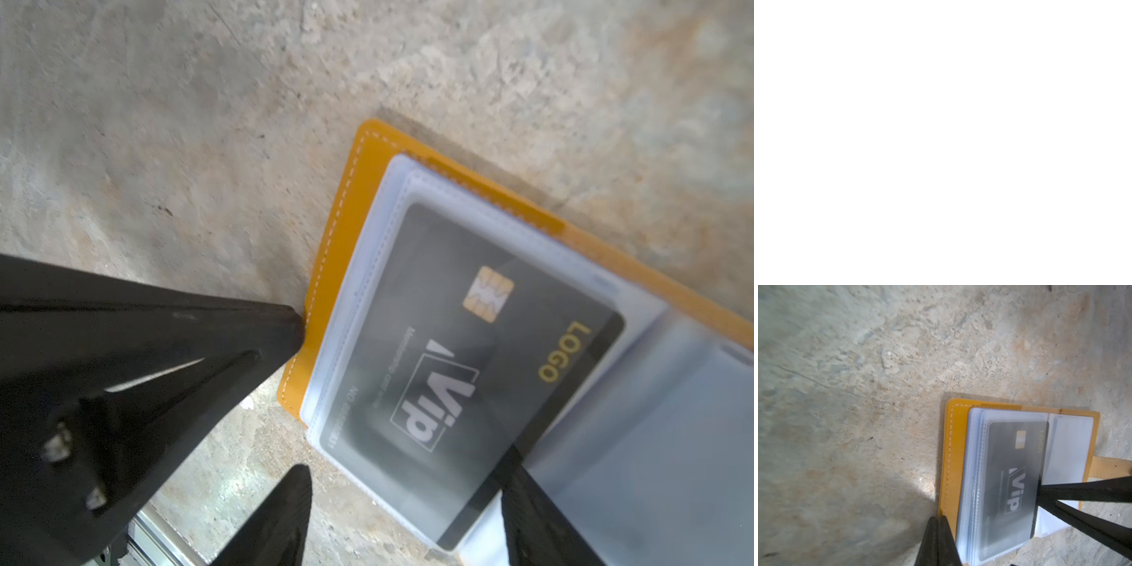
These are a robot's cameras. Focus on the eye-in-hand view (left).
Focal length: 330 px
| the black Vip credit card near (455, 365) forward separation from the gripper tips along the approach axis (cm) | 0.8 |
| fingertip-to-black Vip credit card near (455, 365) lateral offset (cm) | 1.4 right |
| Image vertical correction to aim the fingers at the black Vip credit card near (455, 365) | up |
